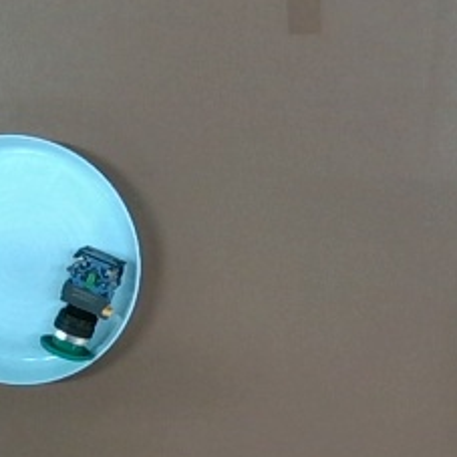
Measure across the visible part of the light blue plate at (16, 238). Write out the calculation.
Physical size ≈ 18.3 cm
Opposite edges: (16, 135), (16, 383)
Apparent size = 383 - 135 = 248 px
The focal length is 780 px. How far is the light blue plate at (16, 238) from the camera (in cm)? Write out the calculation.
Distance = focal length × physical size / apparent size = 780 × 18.3 / 248 = 57.6 cm
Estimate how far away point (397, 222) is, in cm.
56.7
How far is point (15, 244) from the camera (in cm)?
58.2
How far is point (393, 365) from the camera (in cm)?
58.1
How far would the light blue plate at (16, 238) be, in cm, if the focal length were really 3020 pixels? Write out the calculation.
Distance = focal length × physical size / apparent size = 3020 × 18.3 / 248 = 222.8 cm
